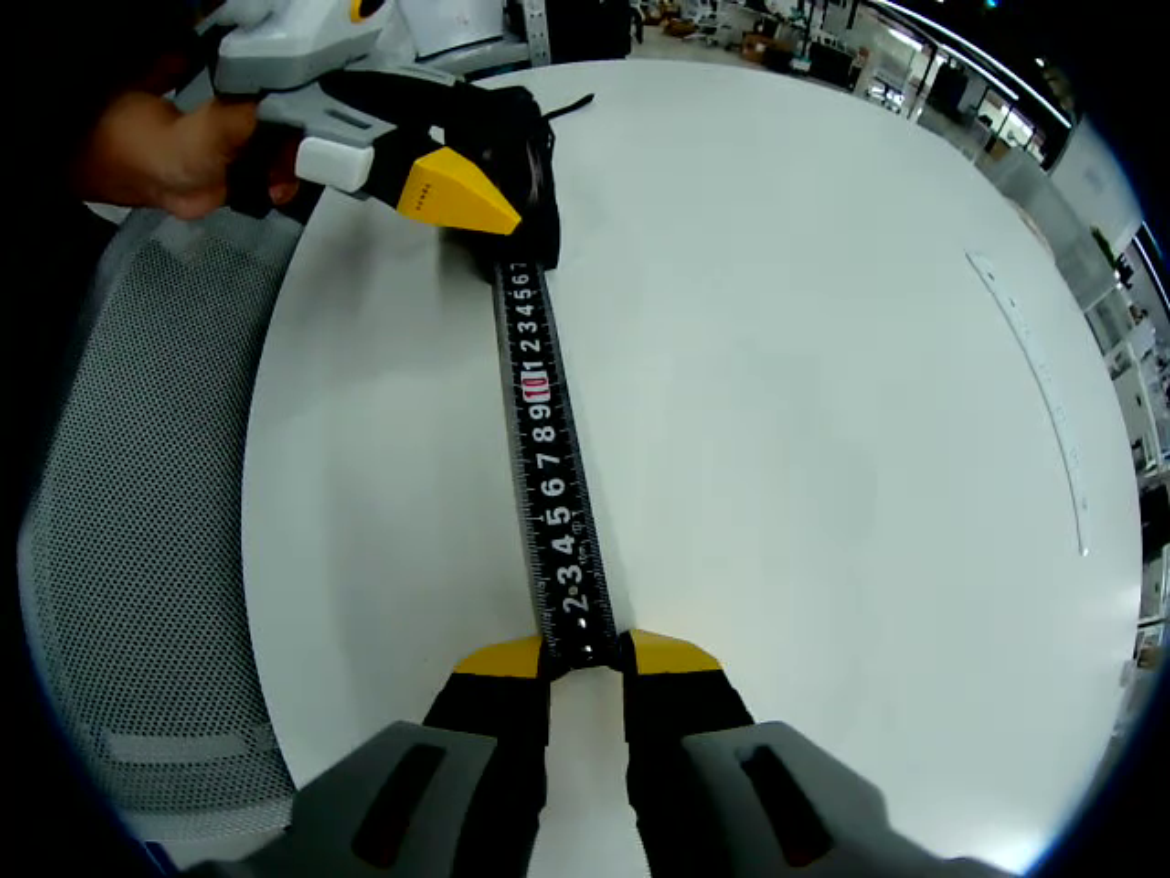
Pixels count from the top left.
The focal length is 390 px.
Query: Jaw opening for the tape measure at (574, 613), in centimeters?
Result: About 2.3 centimeters
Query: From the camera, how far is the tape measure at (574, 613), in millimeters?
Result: About 112 millimeters
